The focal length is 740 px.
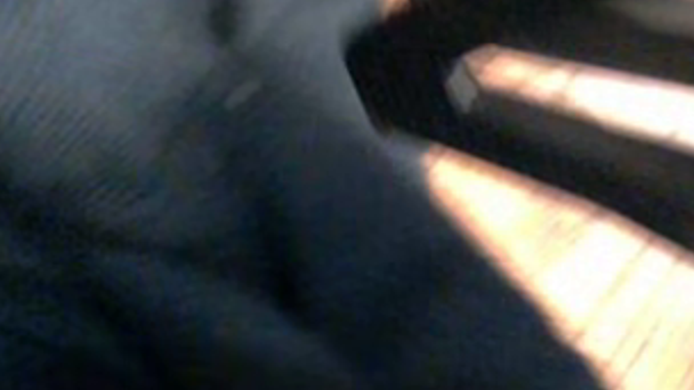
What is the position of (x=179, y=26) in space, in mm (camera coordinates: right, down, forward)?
(-35, -35, 159)

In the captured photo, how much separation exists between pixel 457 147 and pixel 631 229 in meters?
0.023

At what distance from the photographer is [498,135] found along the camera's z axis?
87mm

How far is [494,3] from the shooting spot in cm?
7.4

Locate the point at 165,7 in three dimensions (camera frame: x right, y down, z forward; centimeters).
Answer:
(-3.7, -3.9, 15.7)

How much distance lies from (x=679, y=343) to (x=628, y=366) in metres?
0.031

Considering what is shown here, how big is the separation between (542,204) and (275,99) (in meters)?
0.099

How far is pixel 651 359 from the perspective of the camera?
0.256 metres

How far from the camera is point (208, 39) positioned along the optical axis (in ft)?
0.530

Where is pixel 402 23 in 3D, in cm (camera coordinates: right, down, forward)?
(0.6, -1.9, 8.3)

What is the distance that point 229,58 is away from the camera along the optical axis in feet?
0.534

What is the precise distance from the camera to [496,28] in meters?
0.076

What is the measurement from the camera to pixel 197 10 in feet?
0.526

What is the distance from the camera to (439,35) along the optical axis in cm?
8.1

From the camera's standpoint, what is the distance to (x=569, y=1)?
69mm
